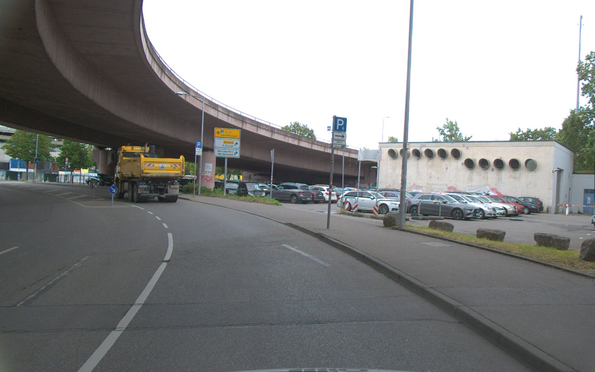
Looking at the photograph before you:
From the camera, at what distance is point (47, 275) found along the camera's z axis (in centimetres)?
836

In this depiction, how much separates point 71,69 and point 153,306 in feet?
87.7

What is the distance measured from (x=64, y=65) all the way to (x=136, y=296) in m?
24.0

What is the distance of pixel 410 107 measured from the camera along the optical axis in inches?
614

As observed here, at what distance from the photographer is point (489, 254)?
1008cm

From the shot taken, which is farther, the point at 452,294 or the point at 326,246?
the point at 326,246

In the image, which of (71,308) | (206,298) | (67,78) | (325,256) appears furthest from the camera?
(67,78)

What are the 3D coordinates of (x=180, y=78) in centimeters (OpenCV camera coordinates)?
(-991, -804, 4059)

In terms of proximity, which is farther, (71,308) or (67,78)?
(67,78)

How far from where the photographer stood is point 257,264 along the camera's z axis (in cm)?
948

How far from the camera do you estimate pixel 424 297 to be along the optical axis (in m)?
6.75

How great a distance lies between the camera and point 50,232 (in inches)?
586

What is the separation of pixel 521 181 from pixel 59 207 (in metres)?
42.4

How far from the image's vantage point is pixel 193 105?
142 ft

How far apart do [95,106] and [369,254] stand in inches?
1170

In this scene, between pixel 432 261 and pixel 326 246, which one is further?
pixel 326 246

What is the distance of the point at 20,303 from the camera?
6.41 meters

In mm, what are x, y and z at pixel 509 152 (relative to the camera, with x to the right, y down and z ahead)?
(21215, -2942, 51116)

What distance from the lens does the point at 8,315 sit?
576 cm

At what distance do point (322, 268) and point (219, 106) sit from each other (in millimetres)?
41121

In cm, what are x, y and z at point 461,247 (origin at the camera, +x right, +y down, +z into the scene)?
(361, 139, 1136)

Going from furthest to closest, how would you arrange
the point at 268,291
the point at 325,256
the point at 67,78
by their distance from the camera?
the point at 67,78, the point at 325,256, the point at 268,291

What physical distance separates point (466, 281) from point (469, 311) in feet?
5.93
